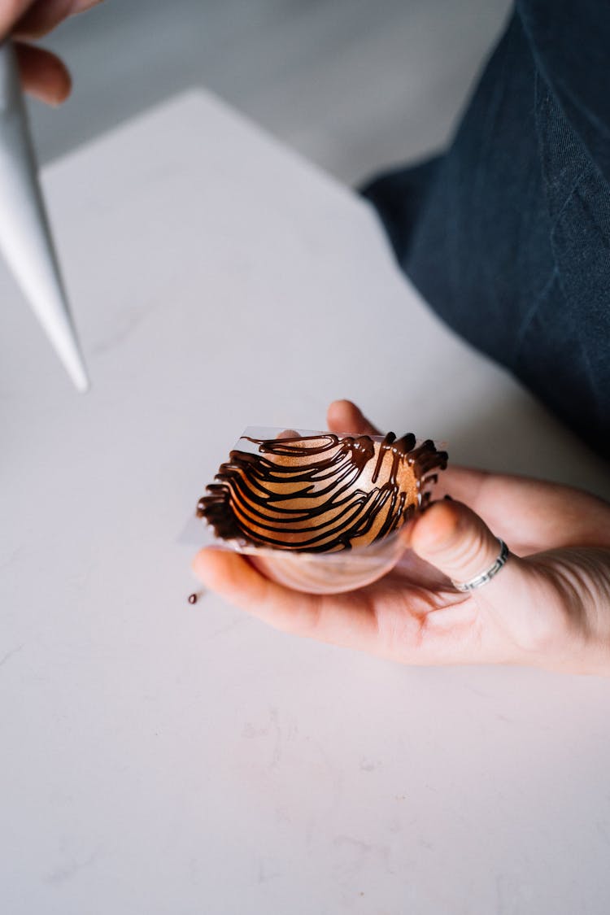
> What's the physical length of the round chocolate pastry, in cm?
8.4 centimeters
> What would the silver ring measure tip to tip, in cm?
1.9 centimeters
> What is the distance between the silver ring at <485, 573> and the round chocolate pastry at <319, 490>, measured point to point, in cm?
6.9 centimeters
